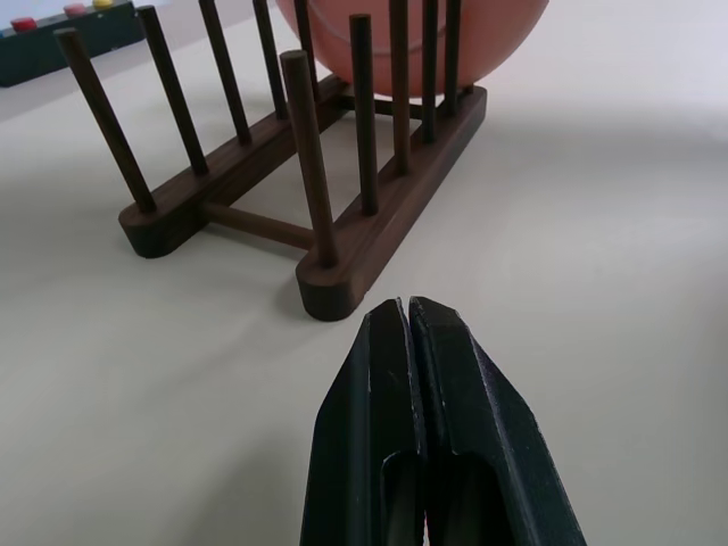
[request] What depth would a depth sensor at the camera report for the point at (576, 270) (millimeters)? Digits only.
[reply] 184
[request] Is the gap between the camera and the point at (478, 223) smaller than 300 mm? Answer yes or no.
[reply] yes
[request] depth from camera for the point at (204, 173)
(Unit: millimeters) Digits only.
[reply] 240
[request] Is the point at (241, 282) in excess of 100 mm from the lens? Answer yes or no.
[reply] yes
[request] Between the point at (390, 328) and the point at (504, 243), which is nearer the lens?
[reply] point at (390, 328)
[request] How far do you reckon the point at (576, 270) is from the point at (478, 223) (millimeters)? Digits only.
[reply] 51
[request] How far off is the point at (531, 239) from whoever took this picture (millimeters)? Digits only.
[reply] 202
